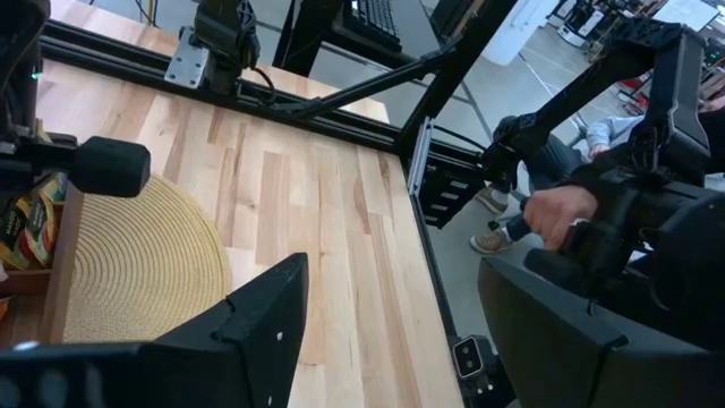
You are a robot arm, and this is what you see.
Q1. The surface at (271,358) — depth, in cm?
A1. 7.5 cm.

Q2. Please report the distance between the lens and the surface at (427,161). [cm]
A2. 77.5 cm.

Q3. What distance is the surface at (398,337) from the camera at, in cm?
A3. 49.2 cm.

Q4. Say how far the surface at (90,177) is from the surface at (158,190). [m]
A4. 0.253 m.

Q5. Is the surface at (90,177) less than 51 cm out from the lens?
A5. Yes.

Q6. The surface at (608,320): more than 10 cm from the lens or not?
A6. No.

